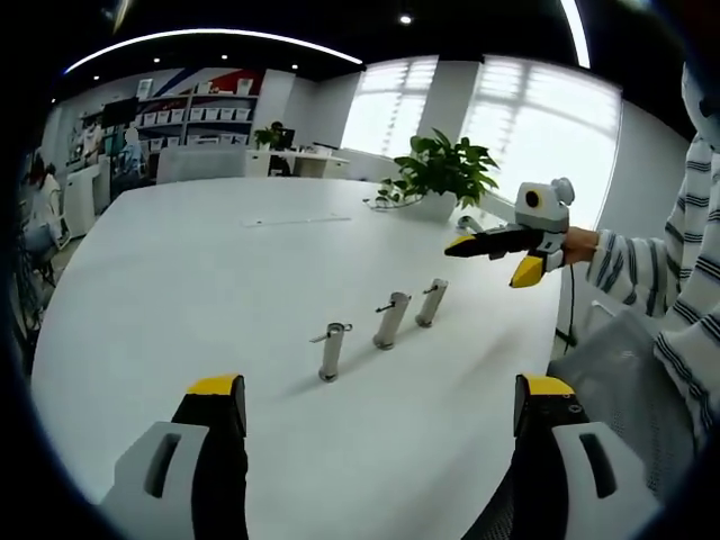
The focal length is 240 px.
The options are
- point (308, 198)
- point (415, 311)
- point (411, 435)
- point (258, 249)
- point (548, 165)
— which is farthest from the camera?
point (548, 165)

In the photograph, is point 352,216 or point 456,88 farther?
point 456,88

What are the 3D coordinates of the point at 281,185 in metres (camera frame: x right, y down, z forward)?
(-0.366, -0.357, 0.840)

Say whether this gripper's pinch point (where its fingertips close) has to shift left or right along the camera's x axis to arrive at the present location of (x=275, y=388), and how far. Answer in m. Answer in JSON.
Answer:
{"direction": "left", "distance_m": 0.091}

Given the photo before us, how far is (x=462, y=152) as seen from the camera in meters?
0.801

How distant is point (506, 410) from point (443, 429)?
0.292 ft

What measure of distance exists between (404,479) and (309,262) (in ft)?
1.095

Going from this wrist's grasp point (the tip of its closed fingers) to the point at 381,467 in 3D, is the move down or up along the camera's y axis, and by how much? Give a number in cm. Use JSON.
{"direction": "down", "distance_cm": 8.9}

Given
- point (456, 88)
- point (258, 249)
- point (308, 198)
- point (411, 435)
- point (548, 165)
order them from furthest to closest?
point (456, 88), point (548, 165), point (308, 198), point (258, 249), point (411, 435)

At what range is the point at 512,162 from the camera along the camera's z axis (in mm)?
2007

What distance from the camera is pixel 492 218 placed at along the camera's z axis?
147.8cm

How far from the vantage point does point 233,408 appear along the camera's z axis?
70 mm

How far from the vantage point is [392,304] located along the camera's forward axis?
22.9cm

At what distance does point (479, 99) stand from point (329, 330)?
305.5cm

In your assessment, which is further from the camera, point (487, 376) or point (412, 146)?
point (412, 146)

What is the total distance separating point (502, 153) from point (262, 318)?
2710 mm

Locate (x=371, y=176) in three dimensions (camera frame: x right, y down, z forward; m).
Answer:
(-0.047, -1.471, 3.309)

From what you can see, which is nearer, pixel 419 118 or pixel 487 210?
pixel 487 210

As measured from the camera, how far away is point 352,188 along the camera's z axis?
107.0 centimetres

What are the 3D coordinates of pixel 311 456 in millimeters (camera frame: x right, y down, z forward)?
(-48, 135, 136)

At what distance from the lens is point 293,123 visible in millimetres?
4147

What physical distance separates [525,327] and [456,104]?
2899 millimetres

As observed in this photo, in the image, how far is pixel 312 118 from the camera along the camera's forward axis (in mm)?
4114

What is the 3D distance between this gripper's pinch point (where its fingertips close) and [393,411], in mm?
99

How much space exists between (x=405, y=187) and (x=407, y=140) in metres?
2.581

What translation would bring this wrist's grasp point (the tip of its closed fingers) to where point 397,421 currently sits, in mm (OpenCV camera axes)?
(16, 70, 66)

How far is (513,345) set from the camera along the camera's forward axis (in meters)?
0.314
